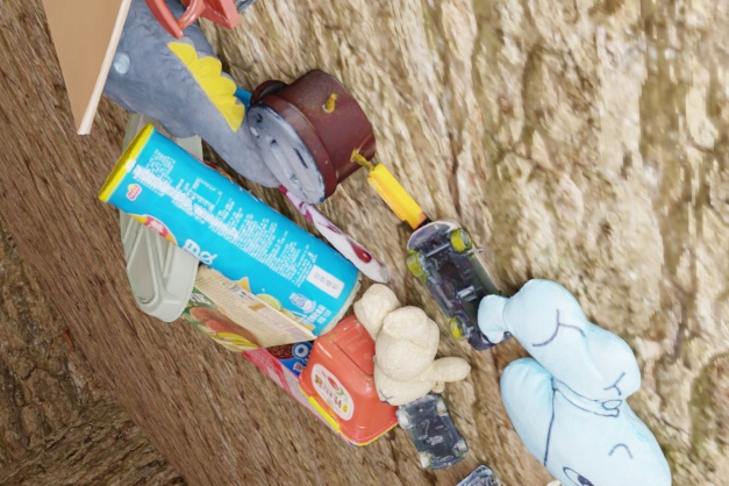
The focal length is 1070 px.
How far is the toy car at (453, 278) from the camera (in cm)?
68.1
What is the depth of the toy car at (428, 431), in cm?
91.3
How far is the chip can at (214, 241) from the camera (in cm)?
85.1
